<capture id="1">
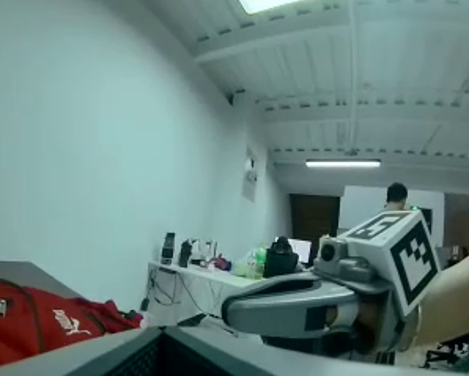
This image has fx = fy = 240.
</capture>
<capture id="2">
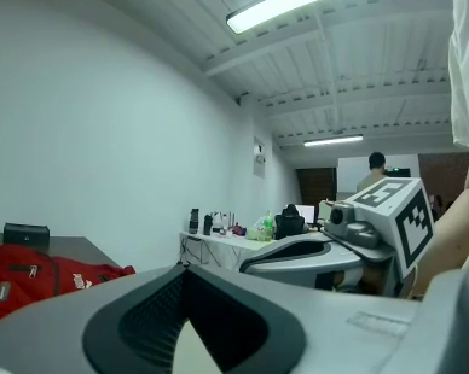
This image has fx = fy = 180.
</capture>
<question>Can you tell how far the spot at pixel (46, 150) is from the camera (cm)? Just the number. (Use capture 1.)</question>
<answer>94.4</answer>
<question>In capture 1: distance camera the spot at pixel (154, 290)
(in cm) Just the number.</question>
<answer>168.4</answer>
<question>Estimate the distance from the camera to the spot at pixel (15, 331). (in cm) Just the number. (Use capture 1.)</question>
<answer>20.7</answer>
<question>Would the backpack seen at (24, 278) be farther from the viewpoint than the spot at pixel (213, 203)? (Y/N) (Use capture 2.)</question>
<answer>N</answer>
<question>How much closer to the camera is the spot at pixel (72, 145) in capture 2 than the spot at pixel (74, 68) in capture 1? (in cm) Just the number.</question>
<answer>23.4</answer>
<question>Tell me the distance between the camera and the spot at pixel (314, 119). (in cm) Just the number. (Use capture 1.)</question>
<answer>333.9</answer>
